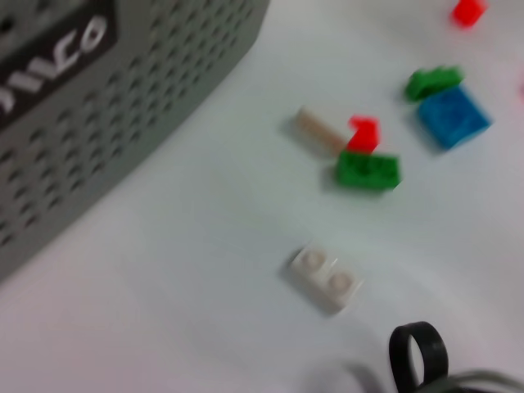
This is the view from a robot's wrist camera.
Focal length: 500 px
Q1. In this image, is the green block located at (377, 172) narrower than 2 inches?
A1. Yep

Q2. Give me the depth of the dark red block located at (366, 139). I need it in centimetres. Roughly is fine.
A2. Maybe 27 centimetres.

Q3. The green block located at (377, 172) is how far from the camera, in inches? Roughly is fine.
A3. The depth is 10 inches.

